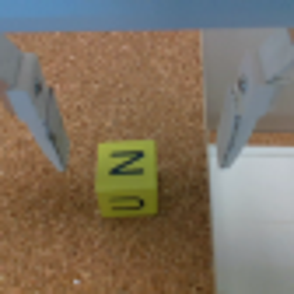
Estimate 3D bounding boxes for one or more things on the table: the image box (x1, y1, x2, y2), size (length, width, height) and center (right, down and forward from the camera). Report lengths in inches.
yellow letter cube: [94, 140, 158, 217]; [1.4, 1.4, 1.3]; [-0.5, 0.8, 9.0] in

